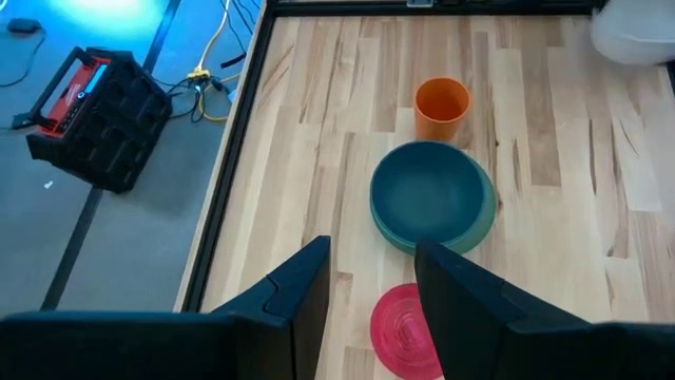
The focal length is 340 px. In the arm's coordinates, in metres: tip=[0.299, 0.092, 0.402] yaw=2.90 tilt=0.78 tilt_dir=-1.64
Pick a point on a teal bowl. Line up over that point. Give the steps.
Teal bowl: pixel (429, 196)
Going straight down, the gripper lands at: (397, 324)
Gap right in the picture ≈ 0.060 m
Gap up in the picture ≈ 0.174 m
Picture right, in the arm's axes = (cos(yaw), sin(yaw)) = (cos(2.90), sin(2.90)) = (-0.971, 0.239)
Picture up, in the arm's axes = (-sin(yaw), cos(yaw)) = (-0.239, -0.971)
Move = gap right × picture right + gap up × picture up = 0.060 × (-0.971, 0.239) + 0.174 × (-0.239, -0.971) = (-0.100, -0.155) m
New position = tip + move = (0.299, 0.092) + (-0.100, -0.155) = (0.199, -0.063) m
Length of the move = √((-0.100)² + (-0.155)²) = 0.184 m
Lined up to begin with (within 0.02 m)? 0.184 ≥ 0.02, so no
